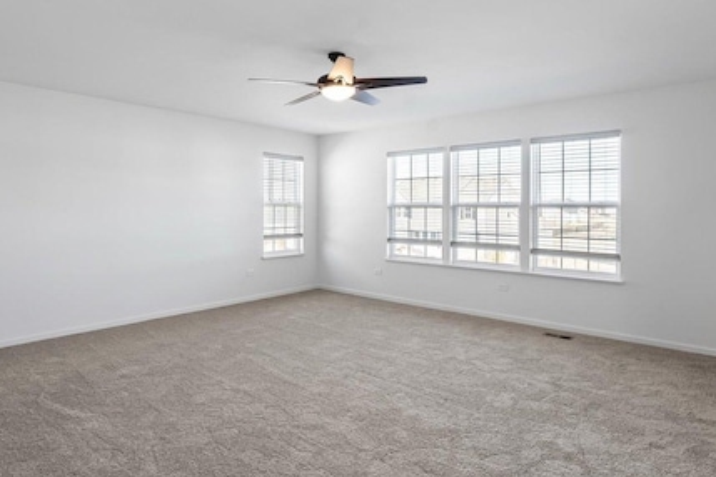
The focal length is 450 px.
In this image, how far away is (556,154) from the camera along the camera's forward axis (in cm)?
541

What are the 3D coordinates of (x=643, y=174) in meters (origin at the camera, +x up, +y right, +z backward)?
(0.70, 3.07, -4.78)

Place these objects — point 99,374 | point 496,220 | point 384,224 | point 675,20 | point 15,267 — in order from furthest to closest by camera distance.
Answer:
1. point 384,224
2. point 496,220
3. point 15,267
4. point 99,374
5. point 675,20

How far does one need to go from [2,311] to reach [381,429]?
425 centimetres

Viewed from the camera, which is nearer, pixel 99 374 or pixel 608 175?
pixel 99 374

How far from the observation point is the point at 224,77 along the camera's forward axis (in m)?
4.37

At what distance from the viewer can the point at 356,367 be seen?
4.16 m

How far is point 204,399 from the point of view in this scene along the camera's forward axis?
11.4 ft

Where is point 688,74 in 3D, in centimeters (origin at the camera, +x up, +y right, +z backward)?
(158, 317, -419)

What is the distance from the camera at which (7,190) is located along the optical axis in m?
4.72

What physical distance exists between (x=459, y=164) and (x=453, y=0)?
12.2 feet

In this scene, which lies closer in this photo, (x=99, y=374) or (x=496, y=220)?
(x=99, y=374)

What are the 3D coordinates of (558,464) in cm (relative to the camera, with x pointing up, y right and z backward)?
(-127, 113, -263)

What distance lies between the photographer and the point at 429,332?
5.27 metres

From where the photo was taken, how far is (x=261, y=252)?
282 inches

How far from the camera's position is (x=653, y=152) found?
470cm

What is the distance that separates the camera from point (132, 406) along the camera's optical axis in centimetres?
338

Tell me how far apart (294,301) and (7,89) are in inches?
171

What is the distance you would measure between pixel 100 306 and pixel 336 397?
3534 millimetres

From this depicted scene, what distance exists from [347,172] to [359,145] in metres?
0.49

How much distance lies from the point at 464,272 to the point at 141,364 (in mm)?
4044

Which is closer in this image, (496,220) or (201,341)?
(201,341)

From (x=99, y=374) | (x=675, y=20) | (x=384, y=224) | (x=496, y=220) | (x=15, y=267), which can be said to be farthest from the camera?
(x=384, y=224)
